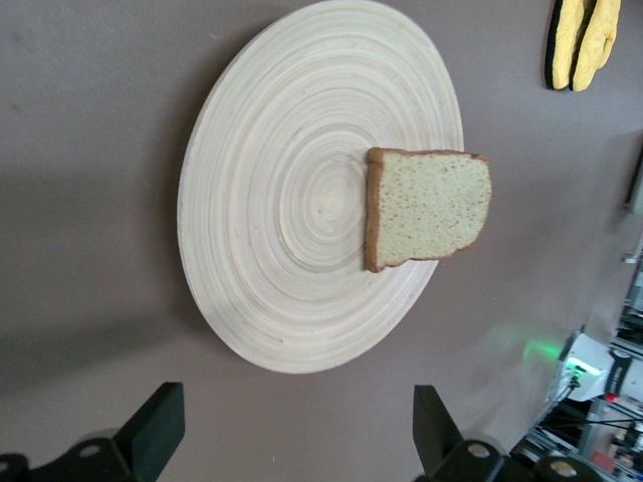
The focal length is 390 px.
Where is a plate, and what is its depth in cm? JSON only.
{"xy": [343, 79], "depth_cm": 29.5}
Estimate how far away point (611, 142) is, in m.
0.878
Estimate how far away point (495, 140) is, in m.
0.519
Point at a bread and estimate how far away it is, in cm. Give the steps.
Position in the image: (427, 196)
Edge pixels: (426, 259), (430, 151)
Apparent size = √((430 - 426)² + (259 - 151)²) = 108 px
Real size ≈ 10.6 cm
Distance from the camera = focal length · real size / apparent size = 390 · 10.6 / 108 = 38.3 cm
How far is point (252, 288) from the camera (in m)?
0.292
